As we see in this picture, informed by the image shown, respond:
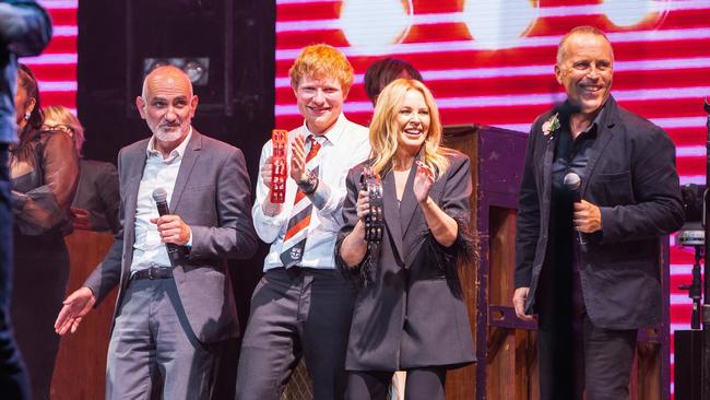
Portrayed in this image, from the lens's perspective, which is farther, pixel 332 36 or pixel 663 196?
pixel 332 36

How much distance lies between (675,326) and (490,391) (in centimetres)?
220

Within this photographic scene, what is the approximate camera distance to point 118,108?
12748 millimetres

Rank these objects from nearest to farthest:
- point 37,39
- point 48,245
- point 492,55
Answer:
point 37,39, point 48,245, point 492,55

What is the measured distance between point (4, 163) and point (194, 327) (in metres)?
3.60

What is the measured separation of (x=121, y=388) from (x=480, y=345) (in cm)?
152

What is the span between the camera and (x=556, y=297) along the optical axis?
407cm

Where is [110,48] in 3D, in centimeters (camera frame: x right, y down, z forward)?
(-143, -89, 1299)

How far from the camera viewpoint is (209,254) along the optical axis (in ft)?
29.0

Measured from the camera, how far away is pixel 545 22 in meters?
11.9

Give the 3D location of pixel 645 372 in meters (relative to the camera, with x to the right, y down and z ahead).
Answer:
(1.34, 0.79, 10.19)

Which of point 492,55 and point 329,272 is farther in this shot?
point 492,55

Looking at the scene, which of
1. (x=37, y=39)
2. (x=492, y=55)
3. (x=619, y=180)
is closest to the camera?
(x=37, y=39)

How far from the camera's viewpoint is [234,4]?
41.6ft

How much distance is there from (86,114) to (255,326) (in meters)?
4.58

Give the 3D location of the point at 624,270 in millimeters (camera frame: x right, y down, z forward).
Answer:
(963, 252, 7918)

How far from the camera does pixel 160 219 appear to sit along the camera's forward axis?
8561 mm

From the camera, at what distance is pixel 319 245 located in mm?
8498

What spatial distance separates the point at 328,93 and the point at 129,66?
163 inches

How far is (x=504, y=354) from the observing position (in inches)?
370

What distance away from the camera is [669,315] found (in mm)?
10392

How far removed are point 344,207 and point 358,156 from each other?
505 mm
